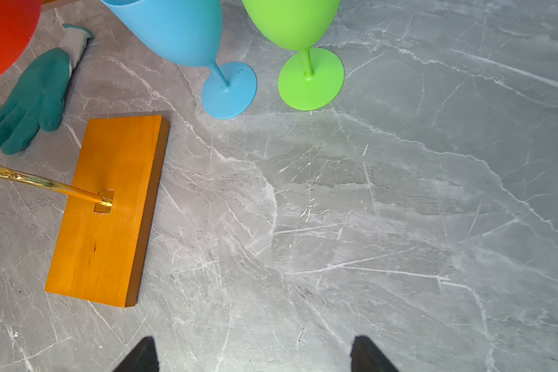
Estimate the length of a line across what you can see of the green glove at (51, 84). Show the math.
Physical span ~ 21.9 cm
Edges: (1, 151), (90, 32)
Span in pixels = sqrt((90 - 1)**2 + (151 - 32)**2) = 149 px
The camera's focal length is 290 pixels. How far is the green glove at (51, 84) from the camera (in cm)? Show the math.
Distance = focal length * physical span / span in pixels = 290 * 21.9 / 149 = 42.6 cm
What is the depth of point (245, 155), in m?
0.330
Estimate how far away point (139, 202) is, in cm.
33.3
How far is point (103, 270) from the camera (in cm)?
32.5
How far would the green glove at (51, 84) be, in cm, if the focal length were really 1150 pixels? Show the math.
Distance = focal length * physical span / span in pixels = 1150 * 21.9 / 149 = 169.0 cm
